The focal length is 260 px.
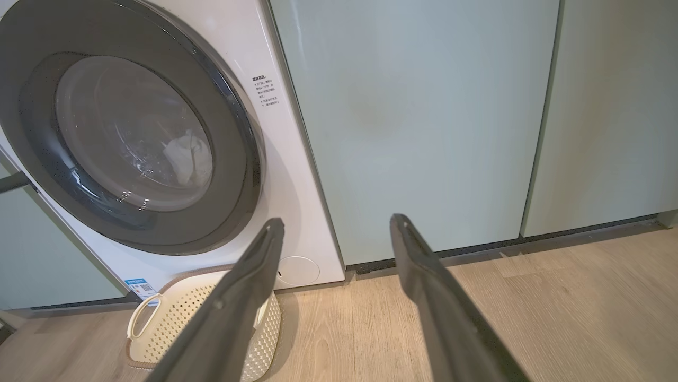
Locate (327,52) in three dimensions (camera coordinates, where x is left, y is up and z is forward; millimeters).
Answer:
(13, 201, 379)

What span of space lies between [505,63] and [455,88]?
8.1 centimetres

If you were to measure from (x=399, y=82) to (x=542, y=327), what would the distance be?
54.1 cm

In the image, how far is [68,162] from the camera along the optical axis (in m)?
0.479

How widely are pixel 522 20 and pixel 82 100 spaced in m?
0.726

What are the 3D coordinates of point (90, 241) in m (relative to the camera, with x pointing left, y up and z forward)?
(0.582, -0.124, 0.588)

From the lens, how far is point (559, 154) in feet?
1.553

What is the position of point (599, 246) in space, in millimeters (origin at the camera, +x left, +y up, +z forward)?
(-648, -141, 606)

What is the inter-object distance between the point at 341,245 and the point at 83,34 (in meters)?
0.568

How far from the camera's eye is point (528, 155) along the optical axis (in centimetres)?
47.3

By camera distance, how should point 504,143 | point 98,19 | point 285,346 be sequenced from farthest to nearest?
1. point 285,346
2. point 504,143
3. point 98,19

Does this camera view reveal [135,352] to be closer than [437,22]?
No

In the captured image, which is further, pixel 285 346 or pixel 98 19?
pixel 285 346

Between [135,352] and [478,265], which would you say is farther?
[478,265]

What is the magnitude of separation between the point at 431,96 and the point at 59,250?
35.96 inches

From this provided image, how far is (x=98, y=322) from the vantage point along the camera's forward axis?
30.07 inches

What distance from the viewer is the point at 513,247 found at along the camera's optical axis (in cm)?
66.4

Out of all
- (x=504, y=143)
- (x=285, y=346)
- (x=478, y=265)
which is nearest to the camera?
(x=504, y=143)

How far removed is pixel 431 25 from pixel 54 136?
67.7 cm

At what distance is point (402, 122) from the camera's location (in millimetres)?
436

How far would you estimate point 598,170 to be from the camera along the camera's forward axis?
1.610 ft

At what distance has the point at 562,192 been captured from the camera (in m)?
0.519

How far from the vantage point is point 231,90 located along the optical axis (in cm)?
38.4
